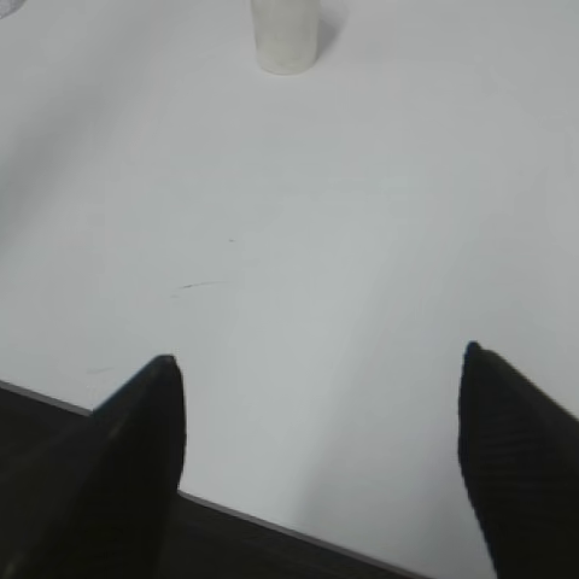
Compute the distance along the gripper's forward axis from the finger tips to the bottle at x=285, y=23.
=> Around 0.420 m forward.
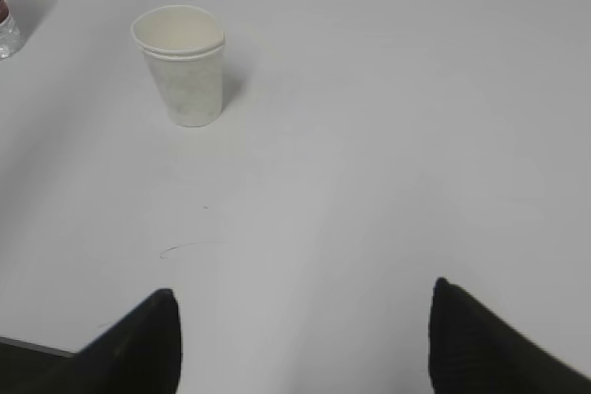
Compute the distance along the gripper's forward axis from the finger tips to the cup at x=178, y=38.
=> Around 0.384 m forward.
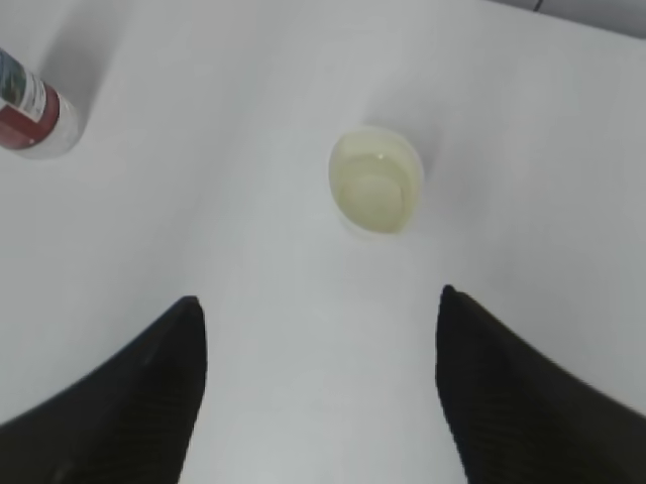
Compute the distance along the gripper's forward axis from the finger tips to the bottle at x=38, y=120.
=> Around 0.303 m forward.
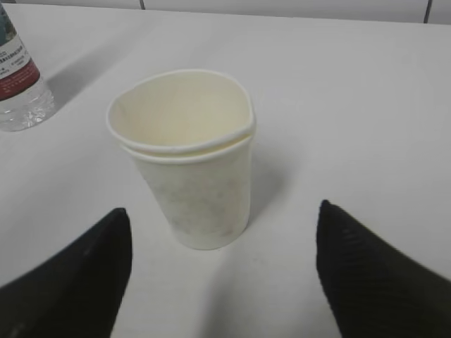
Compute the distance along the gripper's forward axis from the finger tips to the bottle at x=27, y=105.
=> Around 0.235 m forward.
